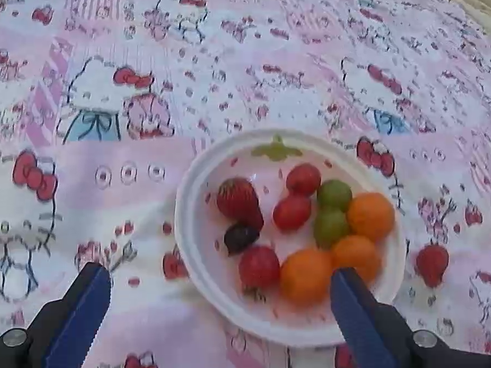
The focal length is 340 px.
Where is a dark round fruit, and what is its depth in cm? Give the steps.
Pixel: (239, 235)
Edge pixels: (225, 246), (253, 227)
Apparent span = sqrt((253 - 225)^2 + (246 - 227)^2) = 34 px
True span: about 2.5 cm
Depth = focal length * true span / apparent span = 340 * 2.5 / 34 = 25.0 cm
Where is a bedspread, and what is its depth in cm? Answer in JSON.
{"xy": [44, 153], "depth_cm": 25.4}
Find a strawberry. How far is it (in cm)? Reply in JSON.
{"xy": [431, 262], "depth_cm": 24.6}
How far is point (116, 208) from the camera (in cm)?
25.8
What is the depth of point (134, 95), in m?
0.32
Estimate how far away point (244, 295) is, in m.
0.24
